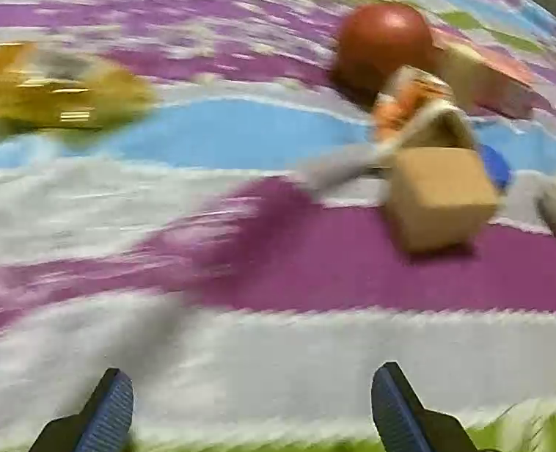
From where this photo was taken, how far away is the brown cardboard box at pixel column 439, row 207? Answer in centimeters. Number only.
18.5

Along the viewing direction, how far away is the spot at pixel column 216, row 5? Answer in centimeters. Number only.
37.1

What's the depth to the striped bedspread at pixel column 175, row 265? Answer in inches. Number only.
5.8

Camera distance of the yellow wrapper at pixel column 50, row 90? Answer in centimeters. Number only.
20.7

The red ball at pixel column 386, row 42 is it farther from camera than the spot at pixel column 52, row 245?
Yes.

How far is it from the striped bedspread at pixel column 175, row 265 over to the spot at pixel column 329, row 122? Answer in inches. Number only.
6.1

